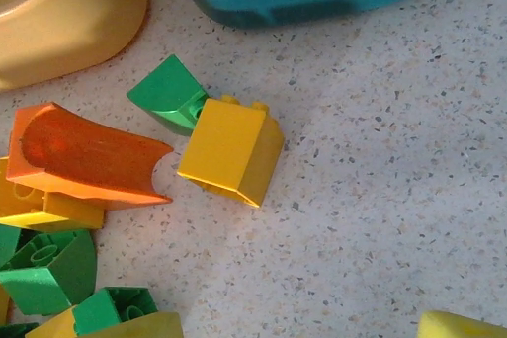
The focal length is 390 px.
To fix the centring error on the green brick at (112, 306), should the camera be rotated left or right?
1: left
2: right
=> 1
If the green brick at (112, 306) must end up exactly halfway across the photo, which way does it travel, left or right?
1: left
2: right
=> 2
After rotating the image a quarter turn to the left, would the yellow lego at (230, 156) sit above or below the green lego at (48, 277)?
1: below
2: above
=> 2
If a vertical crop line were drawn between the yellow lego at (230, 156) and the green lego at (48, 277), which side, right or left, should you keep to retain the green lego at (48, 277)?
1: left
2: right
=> 1
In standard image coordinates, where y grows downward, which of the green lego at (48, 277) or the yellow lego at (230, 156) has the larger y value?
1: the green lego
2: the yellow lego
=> 1
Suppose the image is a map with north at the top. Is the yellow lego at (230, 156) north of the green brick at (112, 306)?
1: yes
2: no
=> 1
